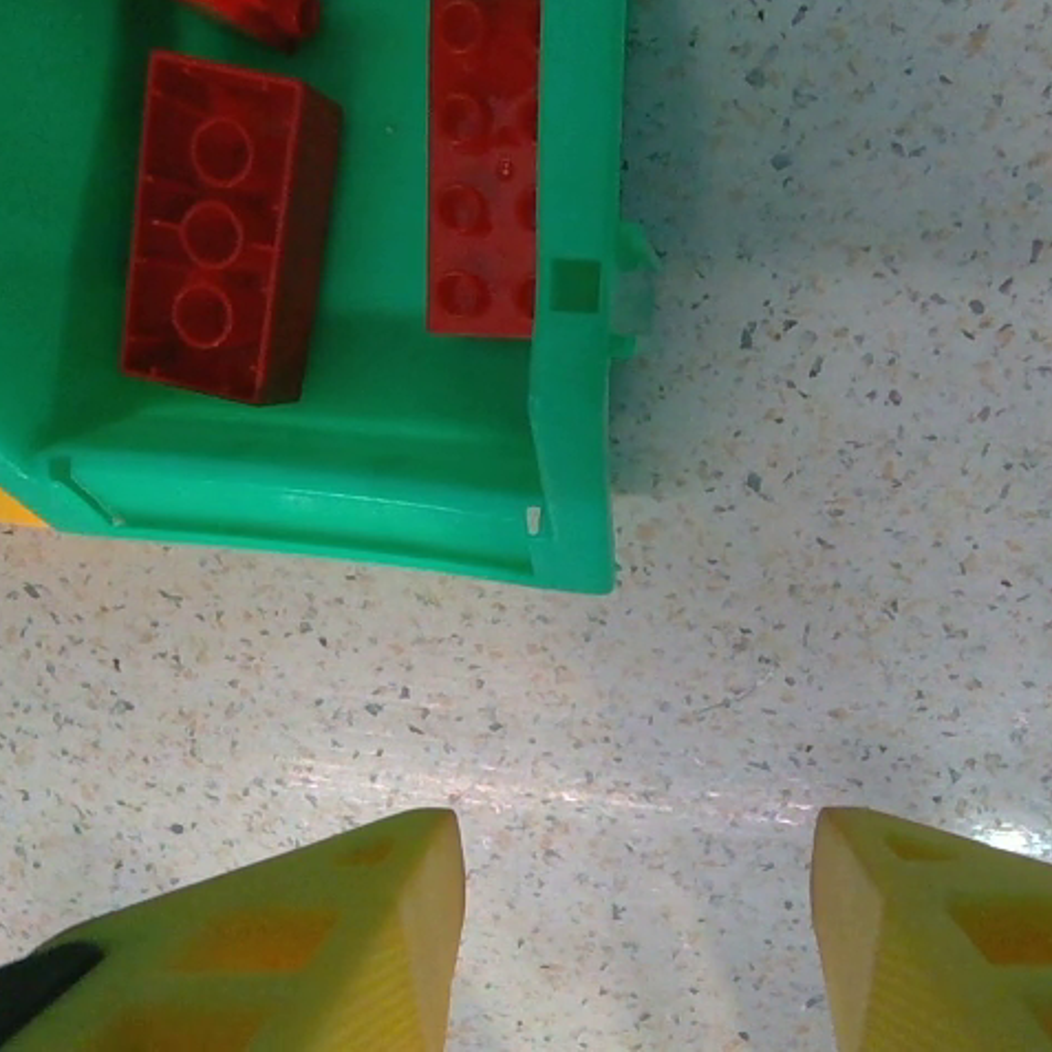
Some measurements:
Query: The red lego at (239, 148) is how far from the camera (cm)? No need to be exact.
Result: 17 centimetres
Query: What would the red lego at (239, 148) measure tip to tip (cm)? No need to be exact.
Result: 6 centimetres
